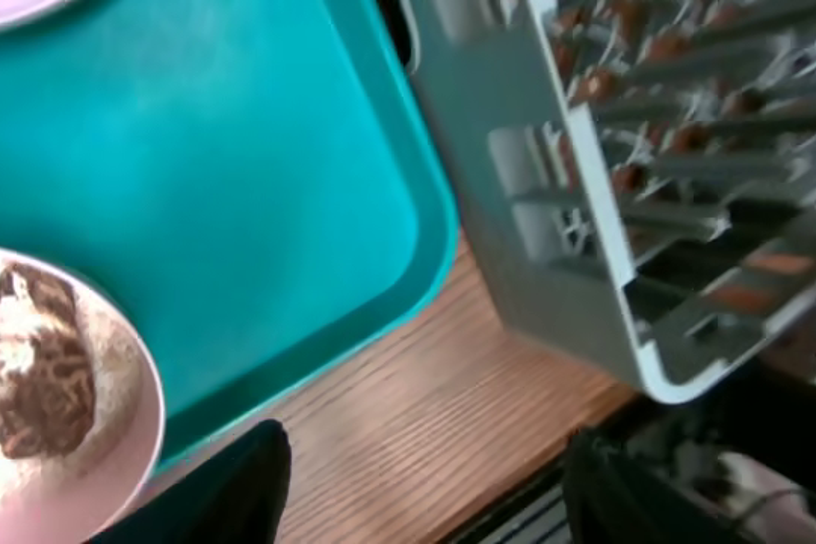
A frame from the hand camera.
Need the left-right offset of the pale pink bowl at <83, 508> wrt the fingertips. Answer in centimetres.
Left: 13.0 centimetres.

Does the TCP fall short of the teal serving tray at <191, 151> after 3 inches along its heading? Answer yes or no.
Yes.

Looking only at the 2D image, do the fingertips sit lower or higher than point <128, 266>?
Lower.

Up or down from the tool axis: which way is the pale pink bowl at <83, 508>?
Down.

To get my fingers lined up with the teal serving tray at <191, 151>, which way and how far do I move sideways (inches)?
Left: 3.8 inches.

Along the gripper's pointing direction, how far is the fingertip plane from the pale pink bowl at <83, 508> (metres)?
Approx. 0.055 metres.

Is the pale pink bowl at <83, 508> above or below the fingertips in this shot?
Below.

